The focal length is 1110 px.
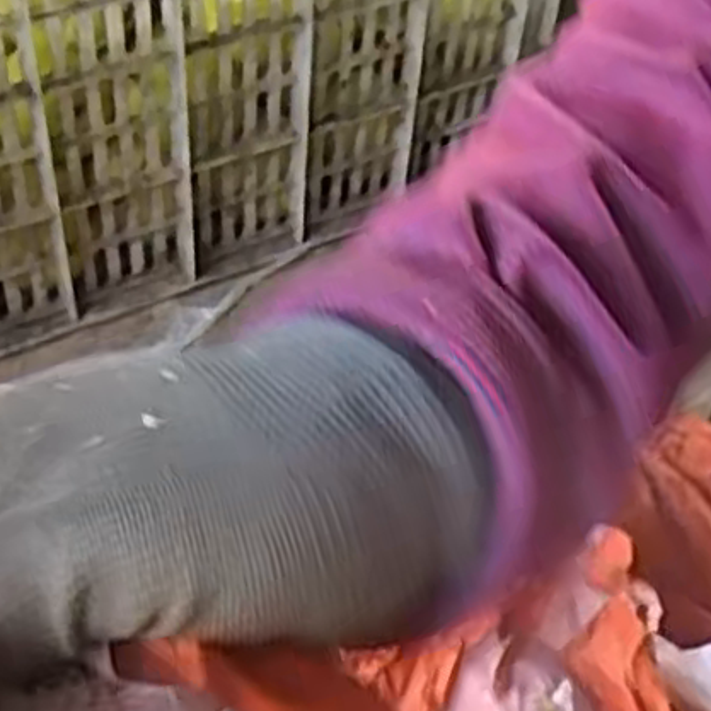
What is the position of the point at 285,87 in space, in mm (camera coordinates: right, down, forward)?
(-44, -170, 692)

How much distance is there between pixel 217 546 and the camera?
0.165 m

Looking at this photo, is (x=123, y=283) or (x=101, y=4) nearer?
(x=101, y=4)

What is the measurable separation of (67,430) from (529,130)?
124 millimetres

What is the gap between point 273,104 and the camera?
694mm

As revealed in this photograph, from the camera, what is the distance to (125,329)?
2.349 ft

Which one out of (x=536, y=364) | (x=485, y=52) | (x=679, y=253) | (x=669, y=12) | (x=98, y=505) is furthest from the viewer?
(x=485, y=52)

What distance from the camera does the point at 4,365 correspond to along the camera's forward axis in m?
0.685

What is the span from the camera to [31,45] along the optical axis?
0.547 metres

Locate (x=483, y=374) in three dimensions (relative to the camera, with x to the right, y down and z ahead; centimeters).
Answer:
(2.2, 0.3, 19.3)

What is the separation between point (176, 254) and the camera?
0.732m

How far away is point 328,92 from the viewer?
713 mm

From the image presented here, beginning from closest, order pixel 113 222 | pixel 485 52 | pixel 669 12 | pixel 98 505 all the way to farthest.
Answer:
pixel 98 505, pixel 669 12, pixel 113 222, pixel 485 52

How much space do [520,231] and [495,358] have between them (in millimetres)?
30

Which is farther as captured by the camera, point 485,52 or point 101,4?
point 485,52

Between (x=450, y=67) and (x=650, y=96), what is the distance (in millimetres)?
518

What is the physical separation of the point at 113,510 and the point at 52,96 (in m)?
0.476

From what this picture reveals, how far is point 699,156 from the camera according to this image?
249 millimetres

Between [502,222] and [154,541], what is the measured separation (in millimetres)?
91

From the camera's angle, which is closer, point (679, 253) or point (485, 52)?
point (679, 253)

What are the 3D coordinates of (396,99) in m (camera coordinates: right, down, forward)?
(0.028, -0.173, 0.743)

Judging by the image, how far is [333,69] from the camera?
27.52 inches

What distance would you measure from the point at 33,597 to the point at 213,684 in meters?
0.031
